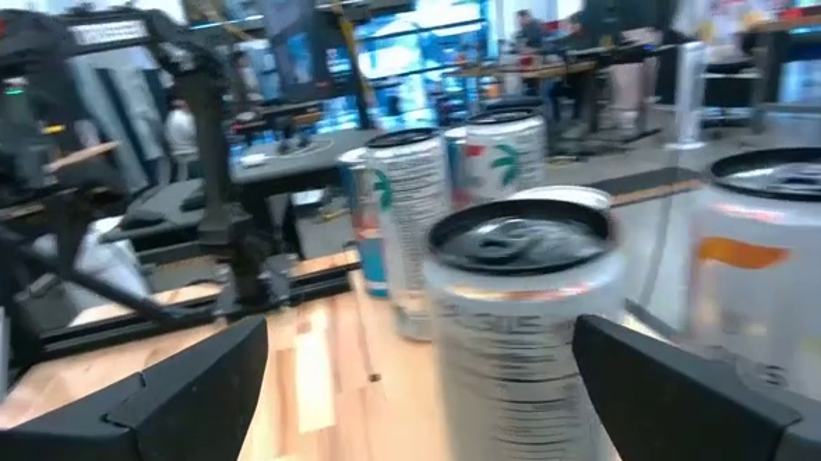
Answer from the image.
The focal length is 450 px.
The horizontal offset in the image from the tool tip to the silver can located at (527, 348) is 1.1 inches right.
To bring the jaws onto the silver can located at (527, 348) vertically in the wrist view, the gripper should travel 0.3 inches down.
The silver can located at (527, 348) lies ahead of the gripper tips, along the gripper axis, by 0.2 inches.
